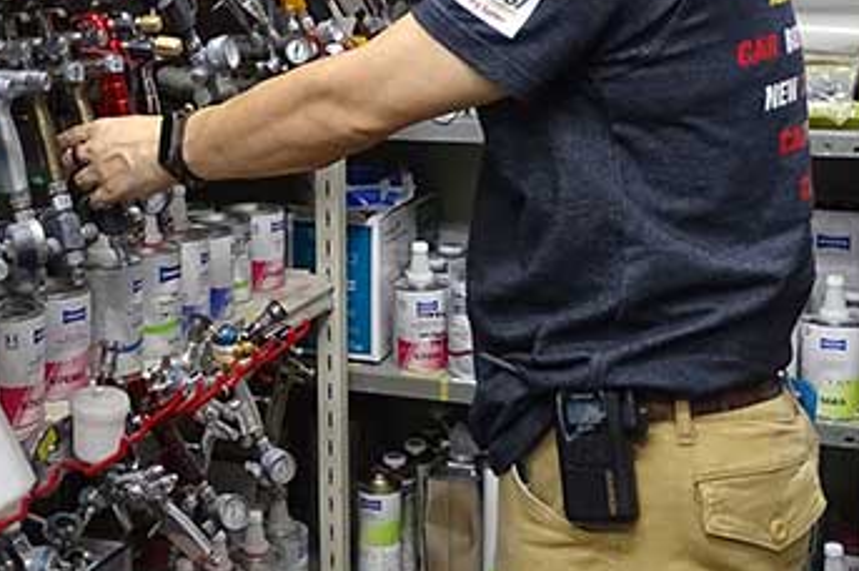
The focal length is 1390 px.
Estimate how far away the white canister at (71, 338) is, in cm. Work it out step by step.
Endpoints: (64, 290), (66, 400)
Real size: about 13.0 cm
Size in pixels = sqrt((66 - 64)^2 + (400 - 290)^2) = 110 px
Depth = focal length * real size / size in pixels = 1390 * 13.0 / 110 = 164.3 cm
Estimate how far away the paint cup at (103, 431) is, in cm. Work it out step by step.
Endpoints: (99, 385), (99, 465)
Real size: about 9.4 cm
Size in pixels = 465 - 385 = 80 px
Depth = focal length * real size / size in pixels = 1390 * 9.4 / 80 = 163.3 cm
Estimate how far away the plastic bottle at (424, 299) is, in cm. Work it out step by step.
Endpoints: (421, 240), (420, 373)
Real size: about 24.1 cm
Size in pixels = sqrt((421 - 420)^2 + (373 - 240)^2) = 133 px
Depth = focal length * real size / size in pixels = 1390 * 24.1 / 133 = 251.9 cm
